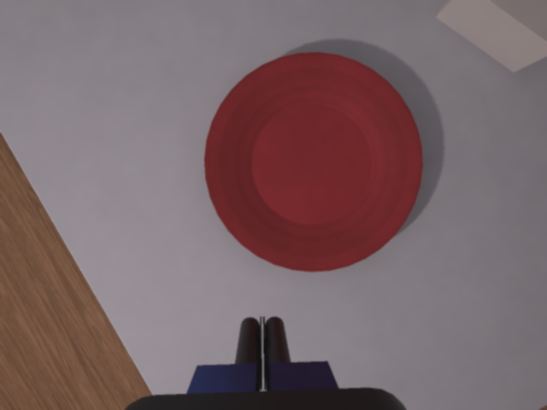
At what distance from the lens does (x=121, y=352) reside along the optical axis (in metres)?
1.256

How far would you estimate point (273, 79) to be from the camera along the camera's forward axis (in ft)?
1.166

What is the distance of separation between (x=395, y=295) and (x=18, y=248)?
1360 millimetres

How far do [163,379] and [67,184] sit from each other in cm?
23.6

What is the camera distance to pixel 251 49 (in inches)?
14.54

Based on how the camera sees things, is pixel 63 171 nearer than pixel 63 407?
Yes

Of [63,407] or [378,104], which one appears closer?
[378,104]

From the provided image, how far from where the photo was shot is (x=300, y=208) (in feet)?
1.219

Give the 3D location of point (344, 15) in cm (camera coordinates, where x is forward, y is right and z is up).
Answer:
(37.1, 7.6, 20.5)

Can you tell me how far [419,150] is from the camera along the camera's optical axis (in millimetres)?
357

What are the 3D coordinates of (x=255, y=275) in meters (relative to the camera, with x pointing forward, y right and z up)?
(0.377, -0.019, -0.078)

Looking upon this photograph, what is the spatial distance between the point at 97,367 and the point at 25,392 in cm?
27.7

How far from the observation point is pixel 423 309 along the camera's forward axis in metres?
0.383

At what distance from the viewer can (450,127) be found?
378 mm

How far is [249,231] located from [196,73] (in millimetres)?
180

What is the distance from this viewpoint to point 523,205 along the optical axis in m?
0.383

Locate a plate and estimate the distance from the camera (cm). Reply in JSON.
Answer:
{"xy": [313, 161], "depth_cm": 37.1}
